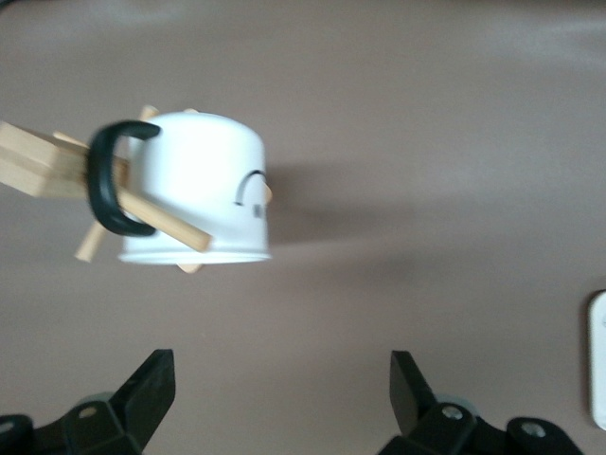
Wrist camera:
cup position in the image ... (204,190)
